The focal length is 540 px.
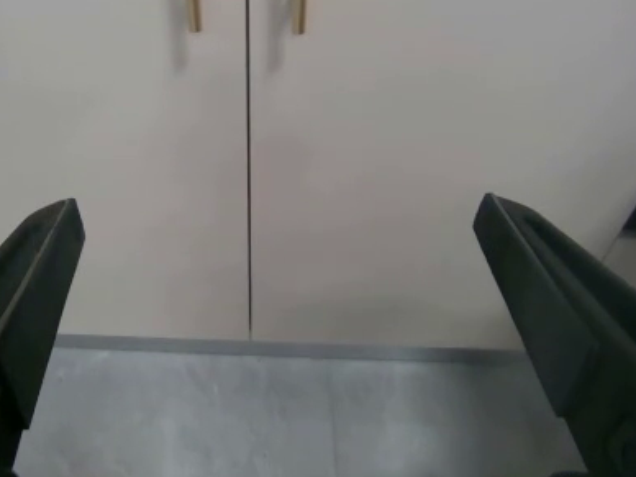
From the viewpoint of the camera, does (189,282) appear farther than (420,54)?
Yes

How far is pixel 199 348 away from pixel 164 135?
41.6cm

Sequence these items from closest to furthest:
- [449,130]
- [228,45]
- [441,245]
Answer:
[228,45]
[449,130]
[441,245]

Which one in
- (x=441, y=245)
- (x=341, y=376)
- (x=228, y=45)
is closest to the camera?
(x=228, y=45)

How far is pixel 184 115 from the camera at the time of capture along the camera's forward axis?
465 millimetres

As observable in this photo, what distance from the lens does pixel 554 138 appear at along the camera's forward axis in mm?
508

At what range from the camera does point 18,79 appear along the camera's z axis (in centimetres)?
42.9

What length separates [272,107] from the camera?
46.5 centimetres

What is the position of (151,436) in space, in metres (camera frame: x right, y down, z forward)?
(-0.227, 0.271, 0.701)

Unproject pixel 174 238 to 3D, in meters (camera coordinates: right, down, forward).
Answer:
(-0.158, 0.000, 0.570)

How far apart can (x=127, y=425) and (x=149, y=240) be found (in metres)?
0.302

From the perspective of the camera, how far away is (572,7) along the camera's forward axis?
0.424 metres

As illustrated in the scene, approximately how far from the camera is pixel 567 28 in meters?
0.436

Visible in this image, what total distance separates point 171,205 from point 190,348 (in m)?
0.330

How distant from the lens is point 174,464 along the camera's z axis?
0.681 m

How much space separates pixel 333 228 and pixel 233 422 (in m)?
0.337

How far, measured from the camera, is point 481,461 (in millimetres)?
739

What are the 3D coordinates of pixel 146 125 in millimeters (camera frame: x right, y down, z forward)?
(-156, -103, 469)

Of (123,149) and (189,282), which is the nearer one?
(123,149)

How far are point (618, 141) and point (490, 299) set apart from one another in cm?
22.8

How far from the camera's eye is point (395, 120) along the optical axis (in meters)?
0.483

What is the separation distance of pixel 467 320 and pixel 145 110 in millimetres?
462

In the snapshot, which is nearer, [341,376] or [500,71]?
[500,71]
